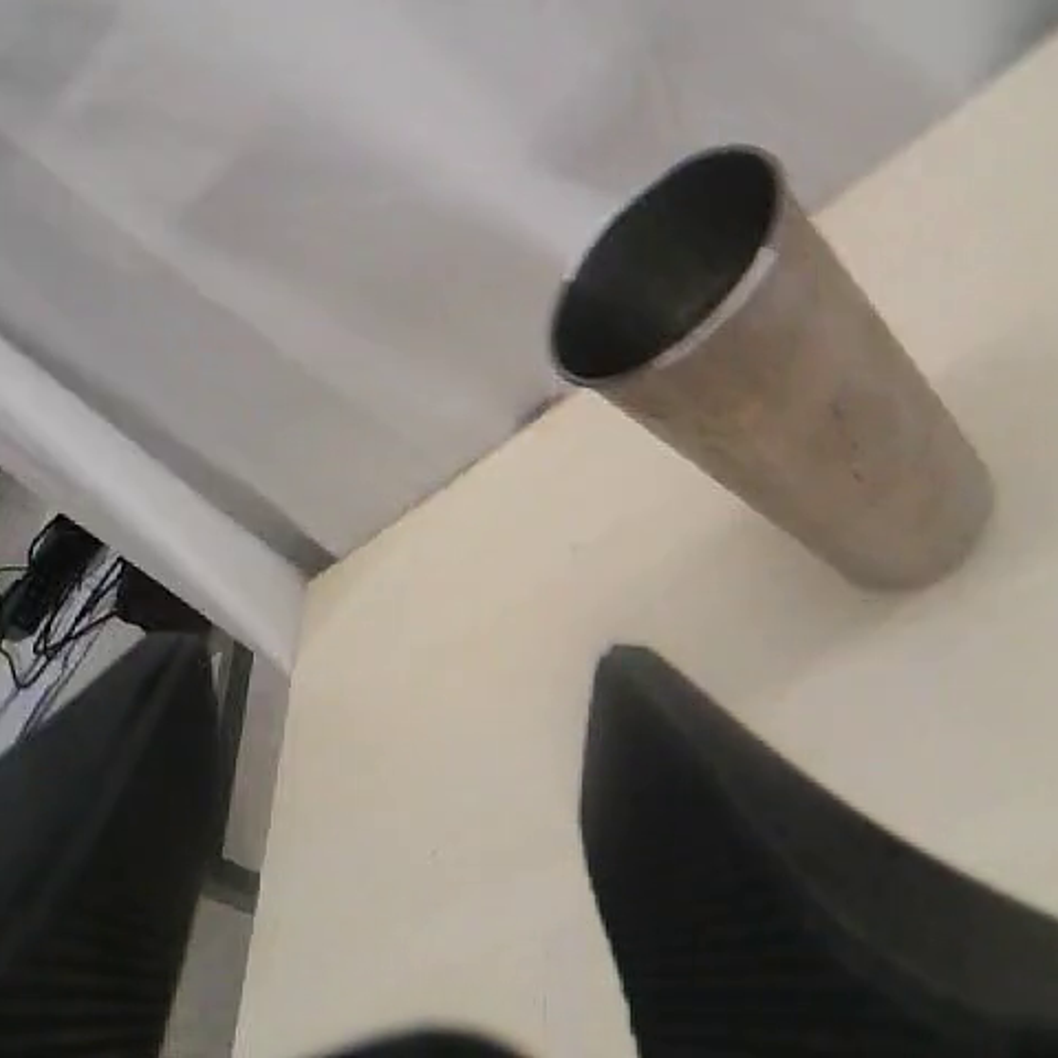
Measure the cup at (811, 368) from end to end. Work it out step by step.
True size ≈ 15.6 cm
Edges: (608, 225), (990, 494)
Apparent size = √((990 - 608)² + (494 - 225)²) = 467 px
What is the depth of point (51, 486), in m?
0.591
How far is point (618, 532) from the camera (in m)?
0.531
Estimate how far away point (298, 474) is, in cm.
64.3
